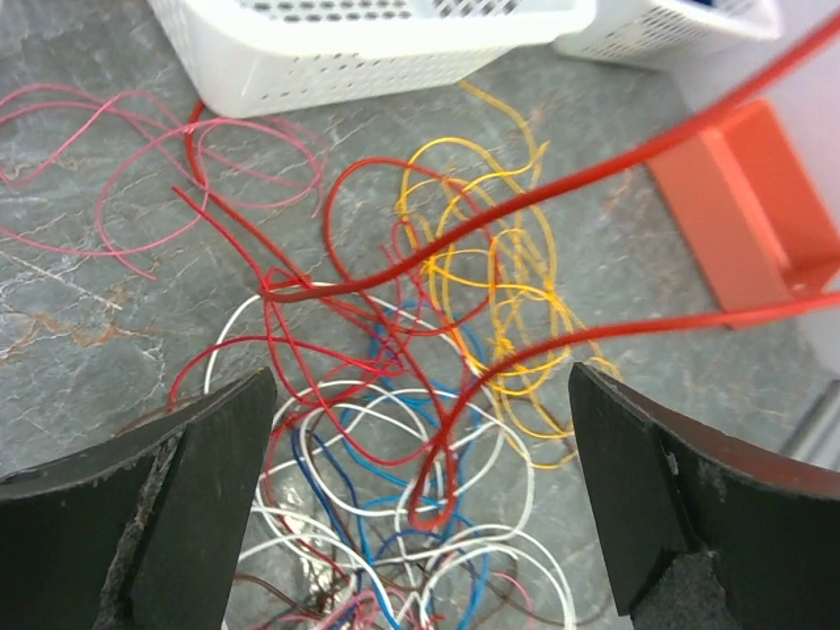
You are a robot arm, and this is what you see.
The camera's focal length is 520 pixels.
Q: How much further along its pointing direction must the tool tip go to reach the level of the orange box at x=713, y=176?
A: about 0.304m
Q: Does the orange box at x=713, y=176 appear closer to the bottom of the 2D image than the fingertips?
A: no
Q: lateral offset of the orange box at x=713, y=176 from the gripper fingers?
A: right 0.257m
